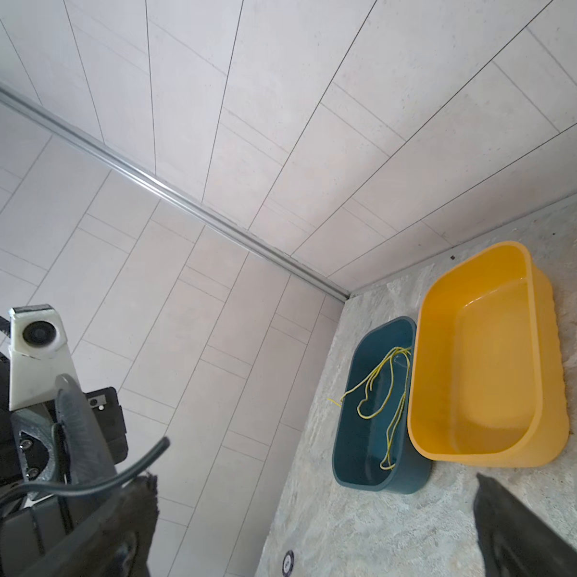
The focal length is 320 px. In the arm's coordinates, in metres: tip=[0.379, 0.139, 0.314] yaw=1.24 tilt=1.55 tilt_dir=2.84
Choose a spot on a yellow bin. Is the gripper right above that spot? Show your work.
Yellow bin: at (488, 399)
Spot straight below the gripper: right of the image
Error right in the image ≈ -0.040 m
Error up in the image ≈ 0.234 m
Image right, in the arm's axes = (cos(yaw), sin(yaw)) = (cos(1.24), sin(1.24)) = (0.325, 0.946)
Image up, in the arm's axes = (-sin(yaw), cos(yaw)) = (-0.946, 0.325)
Move = error right × image right + error up × image up = -0.040 × (0.325, 0.946) + 0.234 × (-0.946, 0.325) = (-0.234, 0.038) m
New position = tip + move = (0.379, 0.139) + (-0.234, 0.038) = (0.145, 0.177) m
Length of the move = √((-0.234)² + 0.038²) = 0.237 m
Lined up (within 0.02 m)? 0.237 ≥ 0.02, so no
